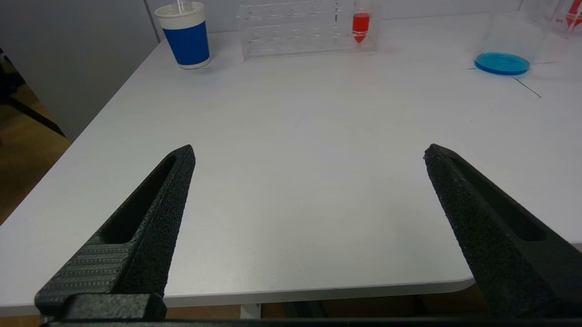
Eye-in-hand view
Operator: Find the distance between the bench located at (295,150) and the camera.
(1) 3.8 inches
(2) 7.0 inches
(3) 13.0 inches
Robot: 3
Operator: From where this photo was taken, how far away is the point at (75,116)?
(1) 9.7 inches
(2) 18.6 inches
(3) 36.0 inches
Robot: 3
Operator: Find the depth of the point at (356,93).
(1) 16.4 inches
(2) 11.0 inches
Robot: 1
